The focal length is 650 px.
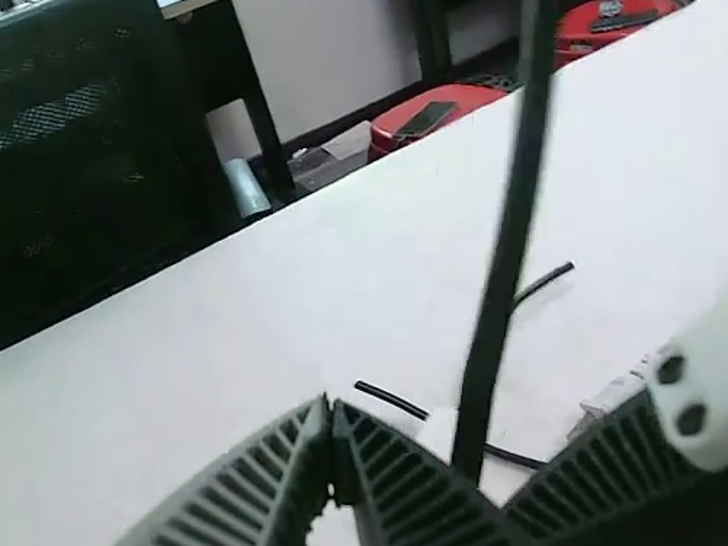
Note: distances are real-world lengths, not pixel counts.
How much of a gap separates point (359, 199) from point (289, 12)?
6.094 feet

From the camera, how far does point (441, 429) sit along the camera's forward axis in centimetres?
31.3

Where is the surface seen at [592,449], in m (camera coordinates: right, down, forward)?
(0.042, 0.032, 0.119)

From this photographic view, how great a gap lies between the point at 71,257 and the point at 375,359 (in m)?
0.497

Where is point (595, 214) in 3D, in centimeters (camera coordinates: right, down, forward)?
(15.2, -3.9, 43.3)

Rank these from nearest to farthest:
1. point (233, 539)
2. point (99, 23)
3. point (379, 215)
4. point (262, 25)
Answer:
point (233, 539), point (379, 215), point (99, 23), point (262, 25)

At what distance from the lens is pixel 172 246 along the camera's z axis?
2.593ft

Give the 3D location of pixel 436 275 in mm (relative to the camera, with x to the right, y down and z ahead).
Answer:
(46, 1, 413)

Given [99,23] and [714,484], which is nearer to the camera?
[714,484]

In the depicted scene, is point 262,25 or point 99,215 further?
point 262,25

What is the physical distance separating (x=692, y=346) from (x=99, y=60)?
696 millimetres

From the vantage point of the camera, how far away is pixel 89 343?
1.648ft

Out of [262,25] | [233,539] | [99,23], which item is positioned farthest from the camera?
[262,25]

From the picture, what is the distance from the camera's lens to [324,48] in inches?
90.26

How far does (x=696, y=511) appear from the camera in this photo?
4.05 inches

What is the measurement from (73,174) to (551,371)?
558 mm

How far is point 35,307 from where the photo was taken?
0.735 metres

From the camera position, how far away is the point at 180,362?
43.4cm

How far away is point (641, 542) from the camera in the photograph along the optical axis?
0.357 feet

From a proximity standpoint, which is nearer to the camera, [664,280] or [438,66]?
[664,280]

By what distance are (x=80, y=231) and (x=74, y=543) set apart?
46.1 centimetres

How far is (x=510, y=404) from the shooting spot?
12.82 inches

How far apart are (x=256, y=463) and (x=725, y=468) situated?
71mm
